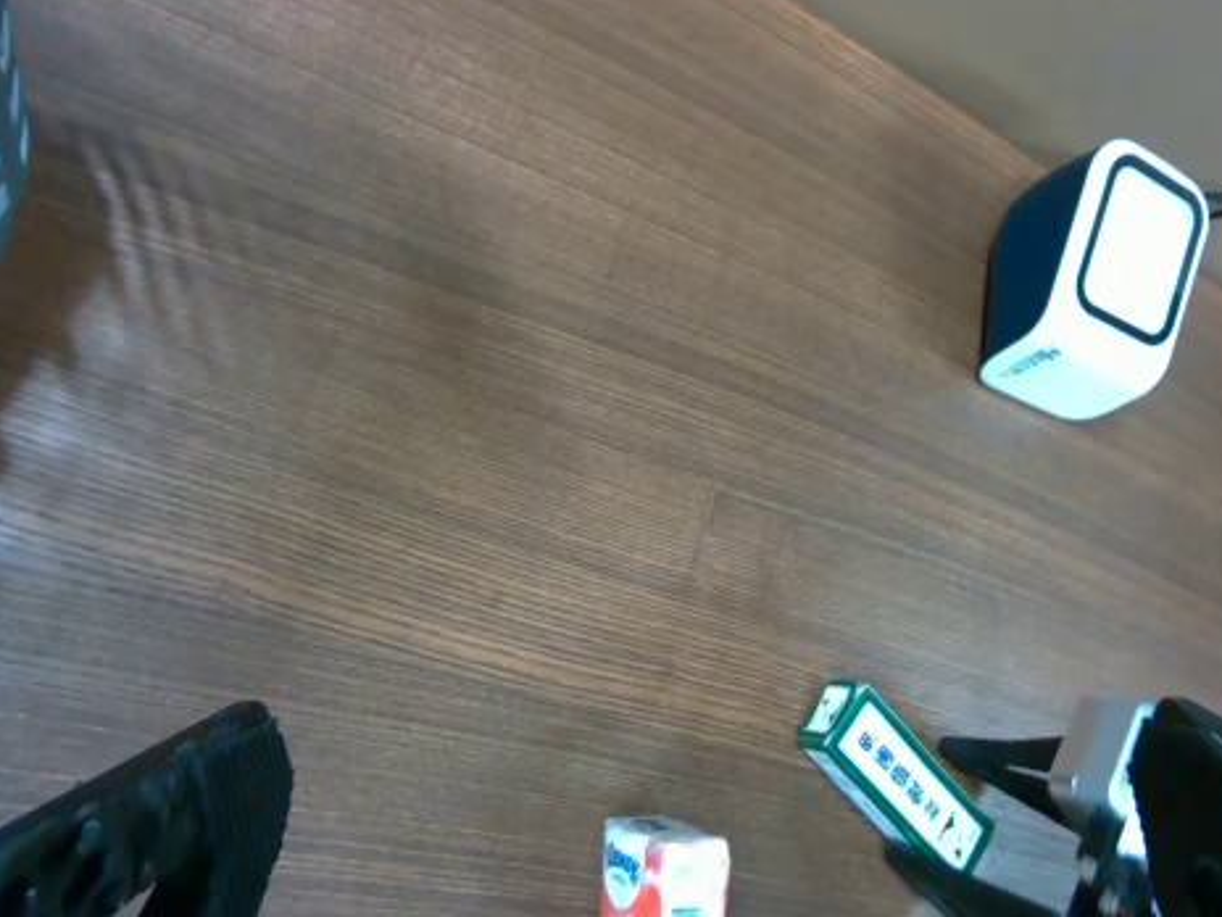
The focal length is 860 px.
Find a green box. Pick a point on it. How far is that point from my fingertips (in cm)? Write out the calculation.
Where the fingertips would meet: pixel (707, 748), depth ≈ 9.5 cm
Green box: pixel (857, 741), depth ≈ 35.9 cm
Ahead = object depth - fingertip depth = 35.9 - 9.5 = 26.4 cm
Right of the fingertips ≈ 6.0 cm
Down from the fingertips ≈ 9.1 cm
Total distance = sqrt(ahead^2 + right^2 + down^2) = sqrt(26.4^2 + 6.0^2 + 9.1^2) = 28.6 cm
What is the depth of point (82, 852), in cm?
6.6
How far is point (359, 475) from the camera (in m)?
0.307
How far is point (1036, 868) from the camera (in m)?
0.410
